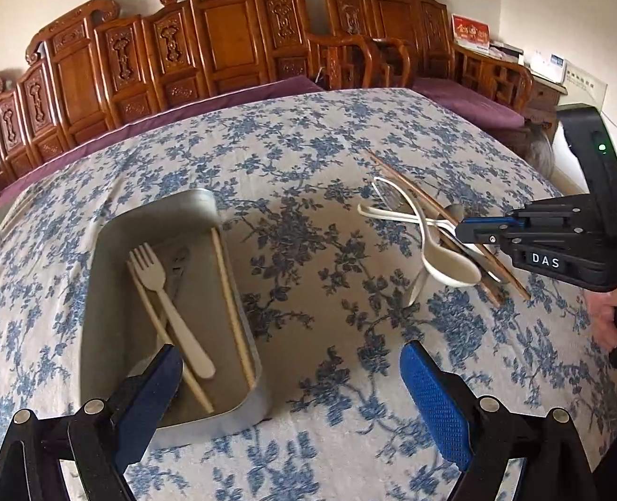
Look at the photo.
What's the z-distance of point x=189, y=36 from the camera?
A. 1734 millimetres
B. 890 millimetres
B. 890 millimetres
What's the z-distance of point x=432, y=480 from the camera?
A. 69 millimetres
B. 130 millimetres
B. 130 millimetres
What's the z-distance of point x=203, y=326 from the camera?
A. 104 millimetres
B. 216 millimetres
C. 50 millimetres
B. 216 millimetres
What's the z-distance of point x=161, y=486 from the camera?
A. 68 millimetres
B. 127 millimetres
B. 127 millimetres
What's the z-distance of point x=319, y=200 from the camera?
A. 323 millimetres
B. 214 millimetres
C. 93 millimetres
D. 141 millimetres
A. 323 millimetres
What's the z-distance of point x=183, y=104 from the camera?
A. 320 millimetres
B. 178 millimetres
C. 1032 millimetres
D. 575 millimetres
C. 1032 millimetres
